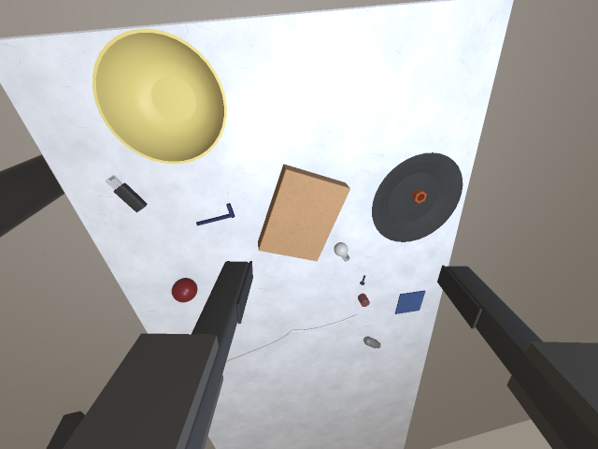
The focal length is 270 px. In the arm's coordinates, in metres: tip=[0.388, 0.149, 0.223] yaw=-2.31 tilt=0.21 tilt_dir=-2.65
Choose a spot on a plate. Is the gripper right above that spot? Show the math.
Plate: at (406, 211)
Spot straight below the gripper: (275, 137)
Gap right in the image ≈ 0.230 m
Gap up in the image ≈ -0.129 m
Image right, in the arm's axes = (cos(yaw), sin(yaw)) = (cos(-2.31), sin(-2.31)) = (-0.674, -0.739)
Image up, in the arm's axes = (-sin(yaw), cos(yaw)) = (0.739, -0.674)
Move = gap right * image right + gap up * image up = 0.230 * (-0.674, -0.739) + (-0.129) * (0.739, -0.674) = (-0.250, -0.083) m
New position = tip + move = (0.388, 0.149) + (-0.250, -0.083) = (0.138, 0.066) m
Distance to move = sqrt((-0.250)^2 + (-0.083)^2) = 0.263 m
Lined up (within 0.02 m)? 0.263 >= 0.02, so no
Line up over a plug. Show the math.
Plug: at (126, 194)
Spot straight below the gripper: (275, 137)
Gap right in the image ≈ -0.202 m
Gap up in the image ≈ -0.068 m
Image right, in the arm's axes = (cos(yaw), sin(yaw)) = (cos(-2.31), sin(-2.31)) = (-0.674, -0.739)
Image up, in the arm's axes = (-sin(yaw), cos(yaw)) = (0.739, -0.674)
Move = gap right * image right + gap up * image up = -0.202 * (-0.674, -0.739) + (-0.068) * (0.739, -0.674) = (0.086, 0.195) m
New position = tip + move = (0.388, 0.149) + (0.086, 0.195) = (0.474, 0.344) m
Distance to move = sqrt(0.086^2 + 0.195^2) = 0.213 m
Lined up to begin with (within 0.02 m)? 0.213 >= 0.02, so no
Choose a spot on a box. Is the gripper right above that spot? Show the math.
Box: at (302, 213)
Spot straight below the gripper: (275, 137)
Gap right in the image ≈ 0.036 m
Gap up in the image ≈ -0.106 m
Image right, in the arm's axes = (cos(yaw), sin(yaw)) = (cos(-2.31), sin(-2.31)) = (-0.674, -0.739)
Image up, in the arm's axes = (-sin(yaw), cos(yaw)) = (0.739, -0.674)
Move = gap right * image right + gap up * image up = 0.036 * (-0.674, -0.739) + (-0.106) * (0.739, -0.674) = (-0.103, 0.045) m
New position = tip + move = (0.388, 0.149) + (-0.103, 0.045) = (0.285, 0.194) m
Distance to move = sqrt((-0.103)^2 + 0.045^2) = 0.112 m
Lined up (within 0.02 m)? 0.112 >= 0.02, so no
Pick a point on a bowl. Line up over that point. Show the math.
Bowl: at (159, 95)
Spot straight below the gripper: (275, 137)
Gap right in the image ≈ -0.138 m
Gap up in the image ≈ 0.052 m
Image right, in the arm's axes = (cos(yaw), sin(yaw)) = (cos(-2.31), sin(-2.31)) = (-0.674, -0.739)
Image up, in the arm's axes = (-sin(yaw), cos(yaw)) = (0.739, -0.674)
Move = gap right * image right + gap up * image up = -0.138 * (-0.674, -0.739) + 0.052 * (0.739, -0.674) = (0.131, 0.067) m
New position = tip + move = (0.388, 0.149) + (0.131, 0.067) = (0.519, 0.216) m
Distance to move = sqrt(0.131^2 + 0.067^2) = 0.147 m
Lined up to begin with (within 0.02 m)? 0.147 >= 0.02, so no
